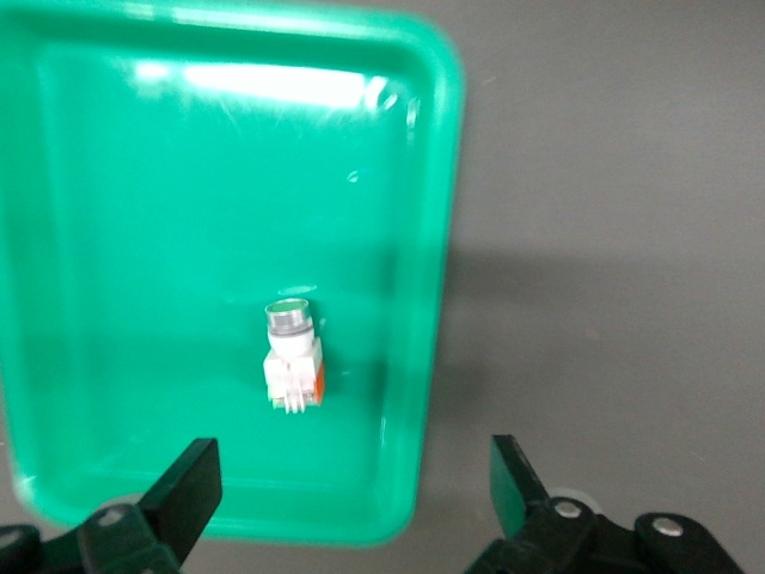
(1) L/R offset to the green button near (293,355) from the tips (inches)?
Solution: Left: 1.8 inches
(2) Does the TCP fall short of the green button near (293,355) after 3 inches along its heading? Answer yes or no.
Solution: Yes
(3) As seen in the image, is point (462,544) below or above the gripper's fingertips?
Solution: Below
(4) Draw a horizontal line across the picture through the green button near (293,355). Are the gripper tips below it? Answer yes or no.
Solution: Yes
